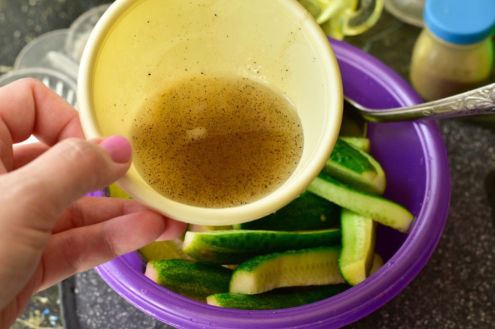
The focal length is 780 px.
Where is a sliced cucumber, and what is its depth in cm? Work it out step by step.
Position in the image: (251, 244)
Edge pixels: (182, 249), (340, 237)
Size in pixels = sqrt((340 - 182)^2 + (249 - 237)^2) = 158 px
Physical size: about 8.1 cm
Depth = focal length * physical size / size in pixels = 780 * 8.1 / 158 = 40.0 cm
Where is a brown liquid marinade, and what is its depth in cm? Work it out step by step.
Position in the image: (216, 141)
Edge pixels: (132, 145), (302, 138)
Size in pixels = sqrt((302 - 132)^2 + (145 - 138)^2) = 170 px
Physical size: about 8.4 cm
Depth = focal length * physical size / size in pixels = 780 * 8.4 / 170 = 38.5 cm
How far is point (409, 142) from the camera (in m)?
0.440
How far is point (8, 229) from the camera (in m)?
0.305
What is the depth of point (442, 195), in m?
0.403
